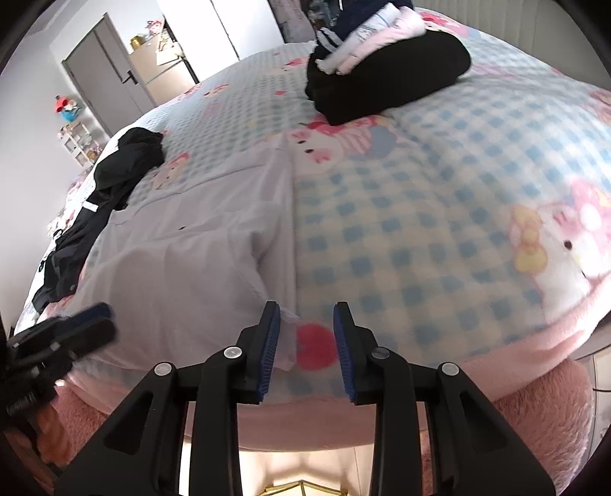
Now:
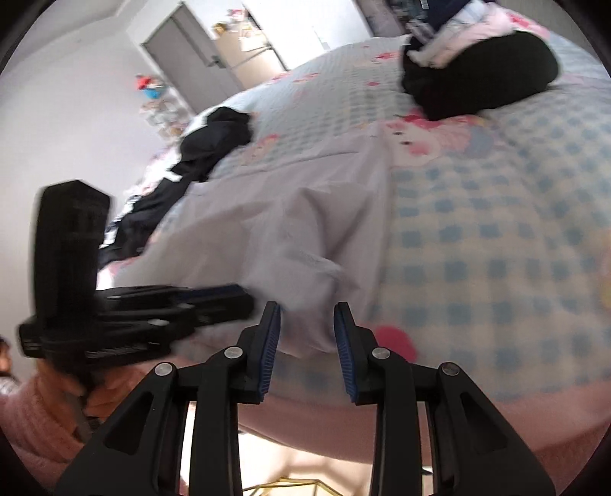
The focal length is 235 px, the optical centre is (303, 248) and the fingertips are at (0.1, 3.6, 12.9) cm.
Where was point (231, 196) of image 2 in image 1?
[149, 223]
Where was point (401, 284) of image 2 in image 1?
[313, 286]
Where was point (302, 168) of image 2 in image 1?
[212, 187]
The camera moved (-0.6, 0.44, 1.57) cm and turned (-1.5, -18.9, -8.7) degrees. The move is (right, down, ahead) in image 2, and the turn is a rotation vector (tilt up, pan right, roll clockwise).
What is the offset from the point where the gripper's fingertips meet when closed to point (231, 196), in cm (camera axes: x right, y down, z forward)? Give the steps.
In image 1: (149, 223)
Lens distortion: too large to triangulate
Depth by eye ≈ 32.1 cm
Right of the camera ≈ -10.3 cm
Down from the camera ≈ -7.4 cm
From the fingertips = (right, down, depth) − fingertips = (-10.3, -7.4, 32.1) − (0.1, 3.6, 12.9) = (-10.4, -11.0, 19.2) cm
Would closing now pinch that exact spot? no
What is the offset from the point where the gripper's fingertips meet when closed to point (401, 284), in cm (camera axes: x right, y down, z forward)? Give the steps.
In image 1: (313, 286)
Lens distortion: too large to triangulate
Depth by eye ≈ 14.0 cm
Right of the camera ≈ 6.3 cm
Down from the camera ≈ 2.4 cm
From the fingertips = (right, down, depth) − fingertips = (6.3, 2.4, 14.0) − (0.1, 3.6, 12.9) = (6.2, -1.2, 1.1) cm
Would closing now pinch that exact spot? no
